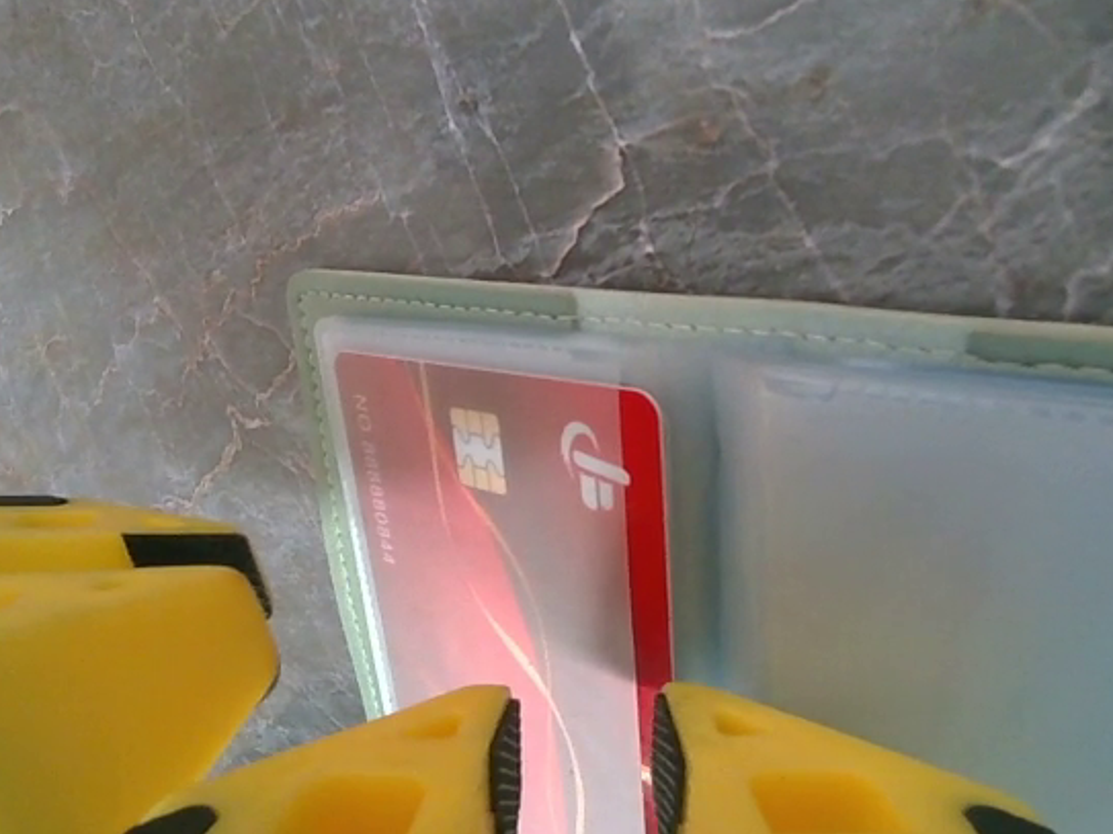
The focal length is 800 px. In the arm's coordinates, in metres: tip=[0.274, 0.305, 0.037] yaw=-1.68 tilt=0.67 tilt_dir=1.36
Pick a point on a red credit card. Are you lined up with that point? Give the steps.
Red credit card: at (509, 490)
Spot straight below the gripper: (624, 684)
Gap right in the picture ≈ -0.018 m
Gap up in the picture ≈ 0.021 m
Picture right, in the arm's axes = (cos(yaw), sin(yaw)) = (cos(-1.68), sin(-1.68)) = (-0.109, -0.994)
Picture up, in the arm's axes = (-sin(yaw), cos(yaw)) = (0.994, -0.109)
Move = gap right * picture right + gap up * picture up = -0.018 * (-0.109, -0.994) + 0.021 * (0.994, -0.109) = (0.023, 0.016) m
Target = tip + move = (0.274, 0.305) + (0.023, 0.016) = (0.297, 0.321) m
Distance to move = sqrt(0.023^2 + 0.016^2) = 0.028 m
Lined up (within 0.02 m)? 0.028 >= 0.02, so no
